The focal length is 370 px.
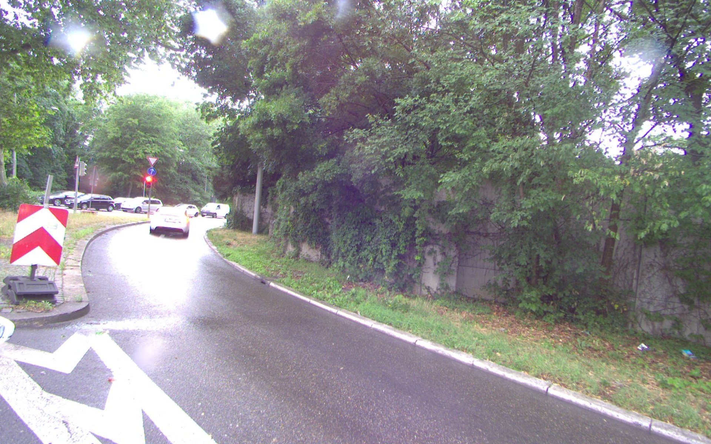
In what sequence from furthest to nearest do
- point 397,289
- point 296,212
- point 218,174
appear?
point 218,174 > point 296,212 > point 397,289

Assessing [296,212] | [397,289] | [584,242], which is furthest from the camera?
[296,212]

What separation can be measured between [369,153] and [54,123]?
5565 centimetres

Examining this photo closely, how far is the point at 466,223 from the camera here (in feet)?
29.9

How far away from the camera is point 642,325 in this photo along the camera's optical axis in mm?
7344

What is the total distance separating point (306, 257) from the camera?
1368 cm

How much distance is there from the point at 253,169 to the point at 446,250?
16.0 m

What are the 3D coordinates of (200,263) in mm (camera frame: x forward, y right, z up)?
(11594, -4954, -959)

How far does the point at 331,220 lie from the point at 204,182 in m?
67.7

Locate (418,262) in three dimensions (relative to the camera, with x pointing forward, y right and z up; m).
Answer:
(9.42, 1.58, -0.75)

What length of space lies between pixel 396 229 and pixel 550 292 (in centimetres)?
363

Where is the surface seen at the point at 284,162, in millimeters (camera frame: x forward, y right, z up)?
(11564, -2309, 2117)

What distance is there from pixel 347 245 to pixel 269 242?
9.32 meters

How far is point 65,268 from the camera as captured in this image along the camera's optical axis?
6.60m

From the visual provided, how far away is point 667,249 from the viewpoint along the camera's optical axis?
724cm

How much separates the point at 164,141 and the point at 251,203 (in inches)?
1580

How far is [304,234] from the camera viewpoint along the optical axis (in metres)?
13.5

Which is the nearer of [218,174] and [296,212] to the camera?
[296,212]

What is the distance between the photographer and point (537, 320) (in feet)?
24.7

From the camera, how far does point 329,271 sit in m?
11.0

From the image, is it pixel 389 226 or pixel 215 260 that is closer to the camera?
pixel 389 226

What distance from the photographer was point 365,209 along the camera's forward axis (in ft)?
32.6

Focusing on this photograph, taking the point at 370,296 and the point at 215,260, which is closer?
the point at 370,296
